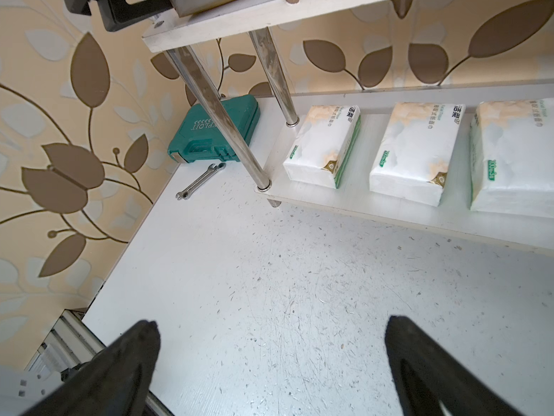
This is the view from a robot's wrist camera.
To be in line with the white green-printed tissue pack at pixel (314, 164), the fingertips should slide 7.2 cm to the right.
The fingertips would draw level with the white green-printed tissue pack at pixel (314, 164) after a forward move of 29.2 cm.
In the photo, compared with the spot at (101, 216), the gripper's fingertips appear lower.
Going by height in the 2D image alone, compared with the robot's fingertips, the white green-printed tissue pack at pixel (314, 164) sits higher.
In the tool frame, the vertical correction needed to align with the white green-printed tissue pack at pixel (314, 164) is 3.2 cm down.
